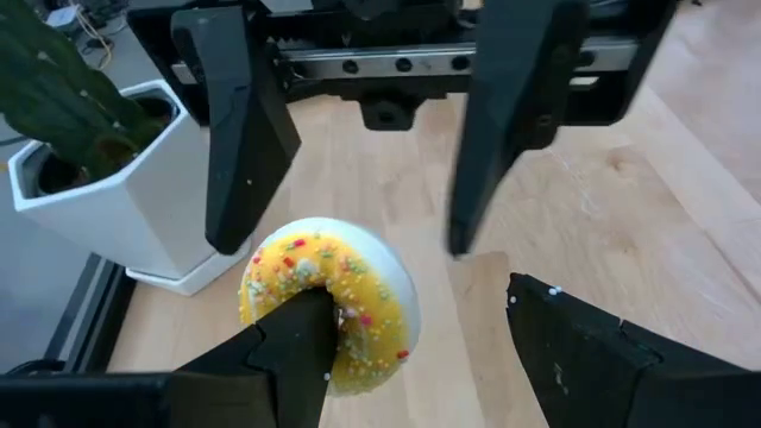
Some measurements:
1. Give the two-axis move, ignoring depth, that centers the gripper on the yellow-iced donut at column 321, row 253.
That's 2.6 cm to the left and 1.4 cm up.
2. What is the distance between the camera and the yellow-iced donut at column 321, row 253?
Estimated at 9.7 cm.
